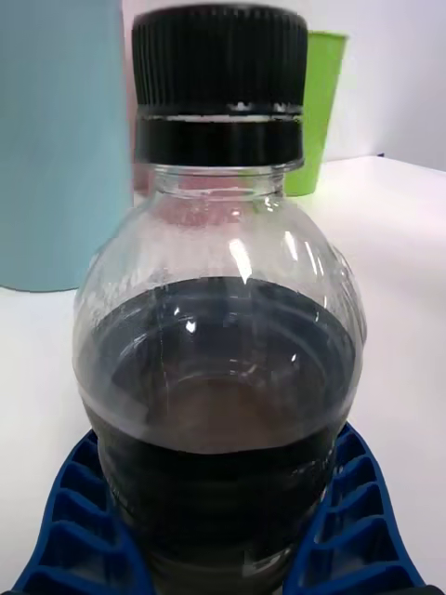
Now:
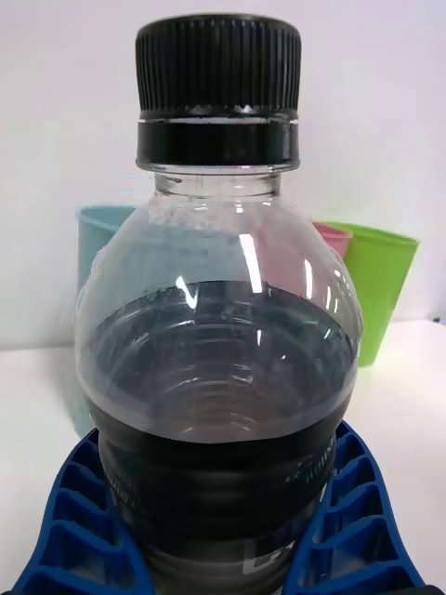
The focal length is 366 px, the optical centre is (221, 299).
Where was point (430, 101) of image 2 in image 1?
out of view
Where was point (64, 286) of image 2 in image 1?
out of view
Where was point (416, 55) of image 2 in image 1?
out of view
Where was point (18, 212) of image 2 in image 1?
out of view
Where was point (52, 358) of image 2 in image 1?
out of view
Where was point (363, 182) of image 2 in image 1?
out of view
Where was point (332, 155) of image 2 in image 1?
out of view
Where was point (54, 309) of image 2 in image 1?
out of view
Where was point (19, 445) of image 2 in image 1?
out of view
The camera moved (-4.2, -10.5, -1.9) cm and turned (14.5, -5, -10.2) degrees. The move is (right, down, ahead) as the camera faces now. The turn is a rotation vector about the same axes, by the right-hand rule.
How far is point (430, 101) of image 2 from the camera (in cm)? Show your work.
Match in image 1: out of view, so can't triangulate
Depth by eye ≈ 68.2 cm
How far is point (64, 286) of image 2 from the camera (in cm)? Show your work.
Match in image 1: out of view, so can't triangulate
Depth by eye ≈ 50.3 cm
